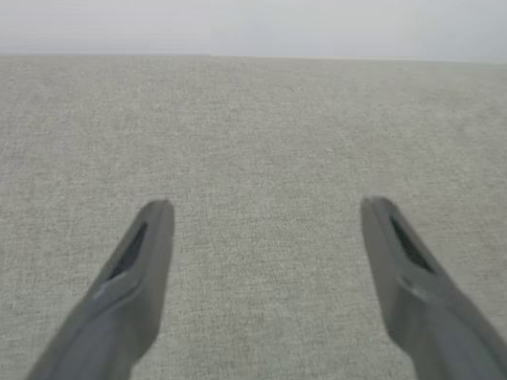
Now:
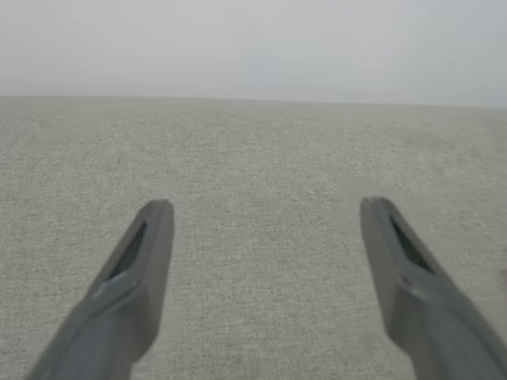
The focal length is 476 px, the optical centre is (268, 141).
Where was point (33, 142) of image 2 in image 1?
[37, 100]
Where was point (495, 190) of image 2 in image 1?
out of view
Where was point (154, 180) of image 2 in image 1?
[165, 138]
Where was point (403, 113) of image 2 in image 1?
[418, 69]
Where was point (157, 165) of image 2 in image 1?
[167, 122]
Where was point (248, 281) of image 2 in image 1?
[267, 240]
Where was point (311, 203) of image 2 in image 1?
[329, 160]
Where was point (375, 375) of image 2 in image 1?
hidden
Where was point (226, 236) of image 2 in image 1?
[242, 195]
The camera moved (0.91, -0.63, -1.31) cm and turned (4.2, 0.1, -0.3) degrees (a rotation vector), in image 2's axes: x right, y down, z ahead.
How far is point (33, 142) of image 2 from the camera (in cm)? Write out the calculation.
Same point in image 1: (37, 100)
Lens distortion: small
Corrected for the turn = (37, 100) rotated by (-4.2, -0.1, 0.3) degrees = (37, 134)
Shift in y = 134 - 142 = -8 px, too small to triangulate
Depth ~ 35.5 cm
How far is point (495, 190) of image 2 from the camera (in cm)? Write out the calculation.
Same point in image 1: out of view, so can't triangulate
Depth ~ 34.8 cm
